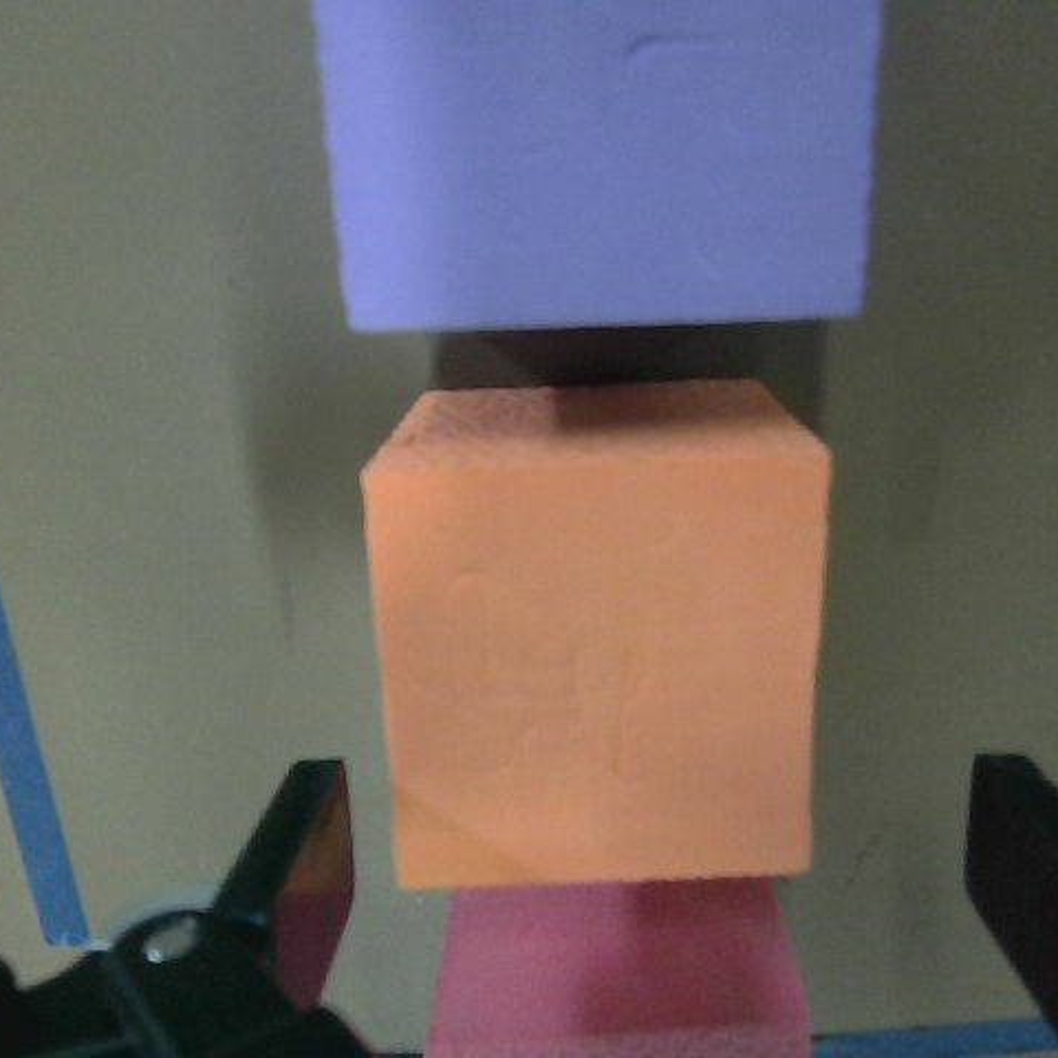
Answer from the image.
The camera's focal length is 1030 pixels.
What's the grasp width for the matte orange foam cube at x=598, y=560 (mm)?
55 mm
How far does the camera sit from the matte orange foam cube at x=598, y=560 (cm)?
12.8 cm
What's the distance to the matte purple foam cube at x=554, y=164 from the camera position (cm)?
11.2 cm
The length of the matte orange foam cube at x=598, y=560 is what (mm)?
78 mm
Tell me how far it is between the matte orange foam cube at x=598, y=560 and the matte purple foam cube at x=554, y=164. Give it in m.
0.047 m
